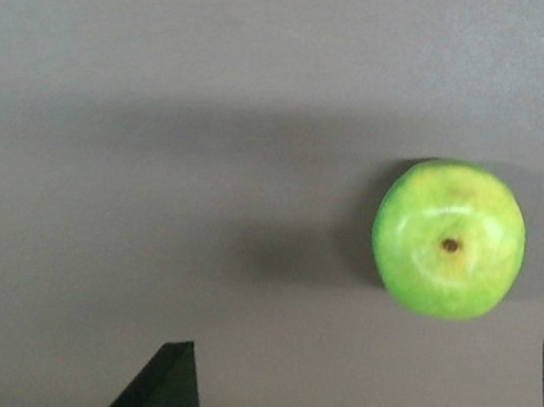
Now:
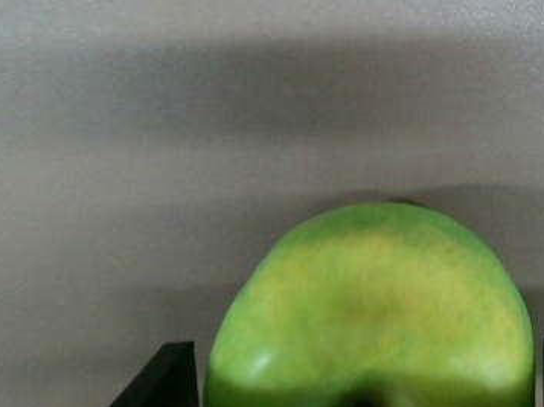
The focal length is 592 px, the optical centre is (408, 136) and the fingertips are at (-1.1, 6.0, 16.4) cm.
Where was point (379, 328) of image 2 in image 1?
[466, 199]
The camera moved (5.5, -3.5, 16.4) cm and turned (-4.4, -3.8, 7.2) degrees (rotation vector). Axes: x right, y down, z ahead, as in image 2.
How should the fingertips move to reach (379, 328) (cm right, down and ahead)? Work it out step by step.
Match in image 1: (466, 199)
Lens distortion: small
With the camera's turn undone = (466, 199) rotated by (4.4, 3.8, -7.2) degrees = (510, 144)
Disparity in y = 144 − 328 = -184 px
Pixels from centre = 144 − 136 = 8 px
Depth = (focal length × move down − pixels from centre × move ahead) / disparity = (592 × (-3.5) − 8 × 16.4) / (-184) = (-2072 − 131.2) / (-184) = -2203.2 / (-184) = 12.0 cm
Right of the camera = (x − centre x) × depth / focal length = (379 − 408) × 12.0 / 592 = -0.6 cm
Down from the camera = (y − centre y) × depth / focal length = (328 − 136) × 12.0 / 592 = 3.9 cm
From the fingertips = (right, down, depth) − fingertips = (-0.6, 3.9, 12.0) − (-1.1, 6.0, 16.4) = (0.5, -2.1, -4.4) cm
If I closed now, would that point be between the fingertips? no
